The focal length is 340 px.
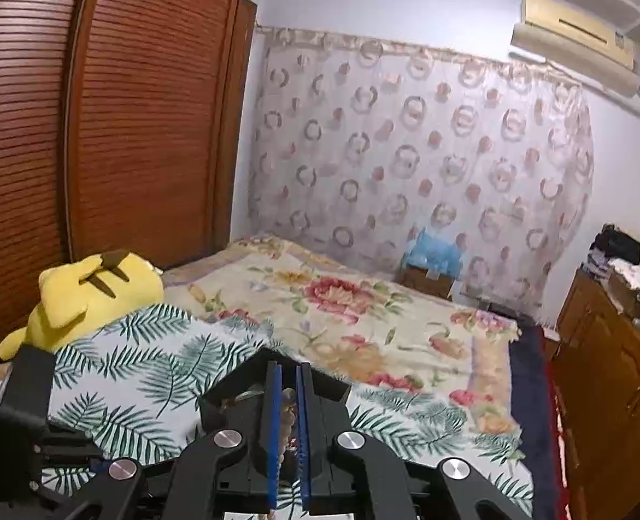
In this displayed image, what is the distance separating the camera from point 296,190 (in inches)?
91.84

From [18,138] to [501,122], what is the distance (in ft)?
7.46

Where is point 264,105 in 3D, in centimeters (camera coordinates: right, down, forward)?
(-37.5, -111.7, 222.0)

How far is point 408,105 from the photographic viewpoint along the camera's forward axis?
75.14 inches

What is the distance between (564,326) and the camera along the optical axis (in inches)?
67.23

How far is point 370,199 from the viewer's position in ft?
7.11

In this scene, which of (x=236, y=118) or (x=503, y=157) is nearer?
(x=503, y=157)

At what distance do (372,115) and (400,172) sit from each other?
1.331 ft

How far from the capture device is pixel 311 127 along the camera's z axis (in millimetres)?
2161

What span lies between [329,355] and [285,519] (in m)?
0.70

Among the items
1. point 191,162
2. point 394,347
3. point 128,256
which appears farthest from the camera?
point 191,162

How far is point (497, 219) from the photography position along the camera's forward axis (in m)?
1.89

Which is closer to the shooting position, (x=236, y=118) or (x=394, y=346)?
(x=394, y=346)

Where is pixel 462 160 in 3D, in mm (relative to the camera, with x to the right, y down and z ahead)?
(883, -626, 1895)

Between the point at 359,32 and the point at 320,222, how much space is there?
4.514ft

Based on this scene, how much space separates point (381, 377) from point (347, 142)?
1.64 metres

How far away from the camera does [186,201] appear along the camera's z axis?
1.30 metres

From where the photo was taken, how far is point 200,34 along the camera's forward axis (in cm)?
104.5

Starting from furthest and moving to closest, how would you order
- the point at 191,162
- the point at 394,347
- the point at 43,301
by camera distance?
the point at 191,162 > the point at 394,347 > the point at 43,301

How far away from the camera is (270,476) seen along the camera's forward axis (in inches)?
2.57

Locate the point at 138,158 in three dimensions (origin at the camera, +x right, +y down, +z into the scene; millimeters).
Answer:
(-610, -364, 996)

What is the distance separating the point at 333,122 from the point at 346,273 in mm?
1127

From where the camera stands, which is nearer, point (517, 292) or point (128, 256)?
point (128, 256)
